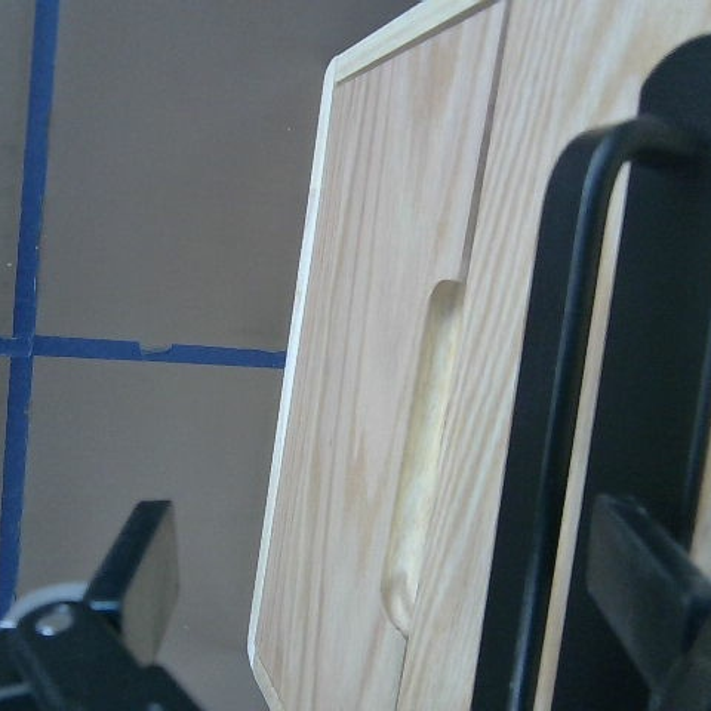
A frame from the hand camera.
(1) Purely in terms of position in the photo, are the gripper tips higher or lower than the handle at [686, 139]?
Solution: lower
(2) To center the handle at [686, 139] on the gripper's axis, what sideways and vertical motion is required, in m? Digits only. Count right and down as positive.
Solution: (0.063, -0.085)
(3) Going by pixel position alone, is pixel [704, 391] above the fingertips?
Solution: yes
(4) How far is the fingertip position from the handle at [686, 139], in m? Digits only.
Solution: 0.106
